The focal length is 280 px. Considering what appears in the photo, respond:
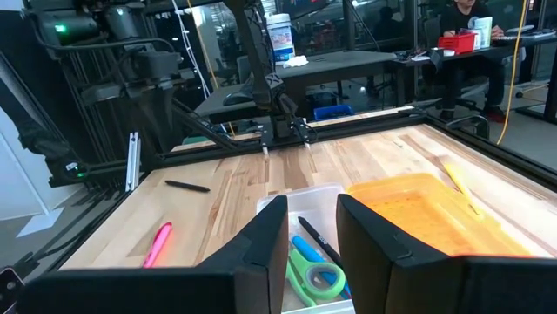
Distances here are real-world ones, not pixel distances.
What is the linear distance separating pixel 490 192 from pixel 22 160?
3364 millimetres

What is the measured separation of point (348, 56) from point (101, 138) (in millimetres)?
2508

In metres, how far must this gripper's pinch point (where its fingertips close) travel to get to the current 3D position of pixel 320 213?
0.326

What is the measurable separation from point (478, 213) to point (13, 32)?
3458 mm

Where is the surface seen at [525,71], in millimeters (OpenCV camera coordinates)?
(2945, -1033, 3403)

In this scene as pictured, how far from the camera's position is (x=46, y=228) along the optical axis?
2337 mm

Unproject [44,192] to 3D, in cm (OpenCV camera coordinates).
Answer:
(-227.8, 34.0, 263.4)

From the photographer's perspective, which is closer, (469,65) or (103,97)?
(103,97)

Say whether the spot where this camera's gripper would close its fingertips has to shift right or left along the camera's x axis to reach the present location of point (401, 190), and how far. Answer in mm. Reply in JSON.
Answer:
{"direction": "right", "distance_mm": 170}

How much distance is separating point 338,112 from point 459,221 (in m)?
2.577

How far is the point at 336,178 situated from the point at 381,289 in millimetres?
479

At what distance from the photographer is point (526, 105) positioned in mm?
3110

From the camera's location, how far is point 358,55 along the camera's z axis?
1255 millimetres

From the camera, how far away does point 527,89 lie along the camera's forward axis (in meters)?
3.435

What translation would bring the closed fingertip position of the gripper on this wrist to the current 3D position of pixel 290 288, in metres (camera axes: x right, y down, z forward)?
(-0.004, 0.125, 0.197)

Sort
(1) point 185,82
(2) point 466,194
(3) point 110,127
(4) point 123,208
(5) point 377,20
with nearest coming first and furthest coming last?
(2) point 466,194, (1) point 185,82, (4) point 123,208, (3) point 110,127, (5) point 377,20

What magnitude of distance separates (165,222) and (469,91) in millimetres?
3182

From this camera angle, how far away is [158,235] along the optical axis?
435mm

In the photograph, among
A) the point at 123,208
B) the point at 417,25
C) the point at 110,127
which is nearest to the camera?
the point at 123,208

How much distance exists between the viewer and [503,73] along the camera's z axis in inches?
98.53

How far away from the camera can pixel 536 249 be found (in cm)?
30.5

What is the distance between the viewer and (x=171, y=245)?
1.395 ft

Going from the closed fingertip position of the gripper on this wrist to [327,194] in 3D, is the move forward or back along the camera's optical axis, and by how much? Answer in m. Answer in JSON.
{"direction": "forward", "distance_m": 0.324}

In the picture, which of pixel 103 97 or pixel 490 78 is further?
pixel 490 78

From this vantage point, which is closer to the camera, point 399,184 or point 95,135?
point 399,184

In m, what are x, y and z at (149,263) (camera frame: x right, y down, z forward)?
(-0.188, 0.149, 0.387)

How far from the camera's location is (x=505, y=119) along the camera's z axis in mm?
2782
